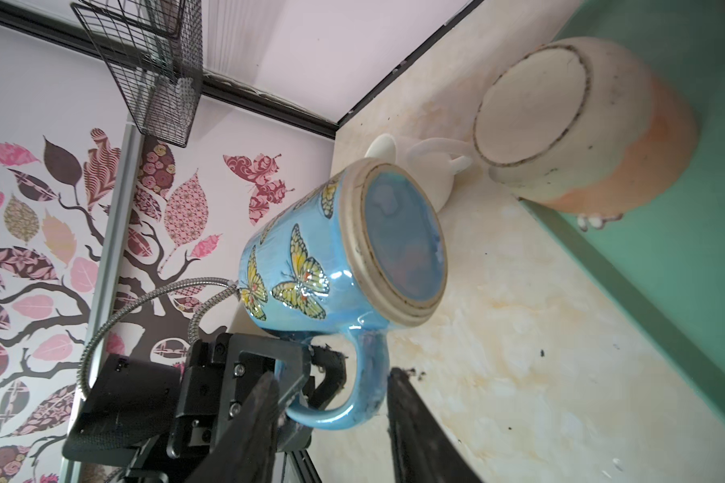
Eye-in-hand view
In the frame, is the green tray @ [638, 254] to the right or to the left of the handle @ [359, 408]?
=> right
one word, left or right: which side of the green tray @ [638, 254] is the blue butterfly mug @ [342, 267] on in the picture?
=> left
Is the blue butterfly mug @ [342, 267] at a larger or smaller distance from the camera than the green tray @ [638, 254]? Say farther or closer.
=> closer
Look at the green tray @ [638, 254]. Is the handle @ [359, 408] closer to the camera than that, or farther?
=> closer
